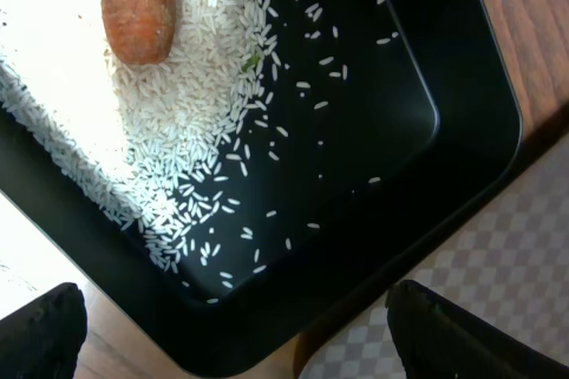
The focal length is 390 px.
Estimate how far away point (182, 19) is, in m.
0.16
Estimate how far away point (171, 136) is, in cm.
17.4
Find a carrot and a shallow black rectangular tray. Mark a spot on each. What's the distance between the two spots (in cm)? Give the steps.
Carrot: at (138, 5), depth ≈ 13.1 cm
Shallow black rectangular tray: at (437, 124), depth ≈ 20.7 cm
Difference in the image plane ≈ 14.6 cm
Depth difference = 20.7 − 13.1 = 7.6 cm
Total distance = √(difference in the image plane² + depth difference²) = √(14.6² + 7.6²) = 16.5 cm
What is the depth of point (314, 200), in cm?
20.2
